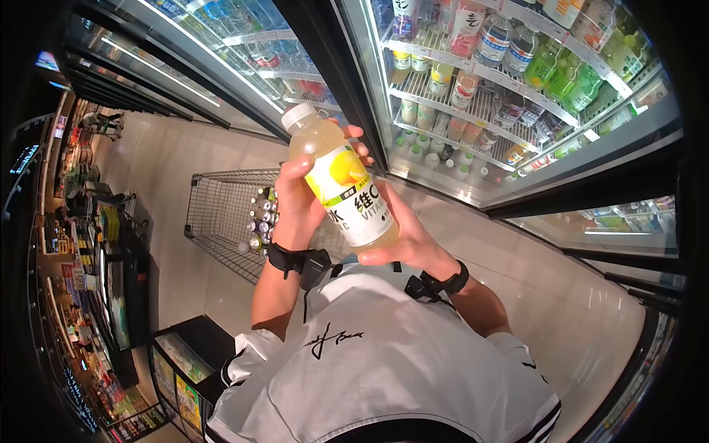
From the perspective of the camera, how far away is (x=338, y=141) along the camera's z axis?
0.247 metres

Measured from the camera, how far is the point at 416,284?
32.8cm

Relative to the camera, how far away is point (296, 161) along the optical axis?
0.224 meters

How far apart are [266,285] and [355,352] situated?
0.192 metres

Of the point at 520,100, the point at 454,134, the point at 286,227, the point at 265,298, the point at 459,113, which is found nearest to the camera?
the point at 286,227

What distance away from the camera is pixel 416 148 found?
3.464 feet

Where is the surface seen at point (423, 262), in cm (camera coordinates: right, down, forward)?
(9.7, 6.2, 27.3)

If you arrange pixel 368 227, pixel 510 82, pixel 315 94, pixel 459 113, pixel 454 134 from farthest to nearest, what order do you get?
pixel 315 94, pixel 454 134, pixel 459 113, pixel 510 82, pixel 368 227

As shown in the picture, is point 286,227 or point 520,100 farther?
point 520,100

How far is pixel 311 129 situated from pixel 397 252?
6.51 inches

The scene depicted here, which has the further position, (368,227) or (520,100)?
(520,100)

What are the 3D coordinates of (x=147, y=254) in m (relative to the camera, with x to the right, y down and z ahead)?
(-2.663, 0.535, 2.103)

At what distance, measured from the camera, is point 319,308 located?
421 millimetres

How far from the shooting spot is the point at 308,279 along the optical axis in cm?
32.9

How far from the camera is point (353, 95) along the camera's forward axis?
17.73 inches

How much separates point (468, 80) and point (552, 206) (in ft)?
1.714

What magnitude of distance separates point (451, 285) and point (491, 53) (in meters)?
0.521

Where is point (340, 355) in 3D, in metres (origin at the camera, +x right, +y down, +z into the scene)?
(-0.008, 0.153, 0.210)

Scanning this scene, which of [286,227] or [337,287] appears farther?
[337,287]

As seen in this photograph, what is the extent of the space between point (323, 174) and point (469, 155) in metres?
1.011

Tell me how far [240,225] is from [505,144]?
4.889 feet

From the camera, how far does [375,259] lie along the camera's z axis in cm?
25.0

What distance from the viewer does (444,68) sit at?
0.522 meters
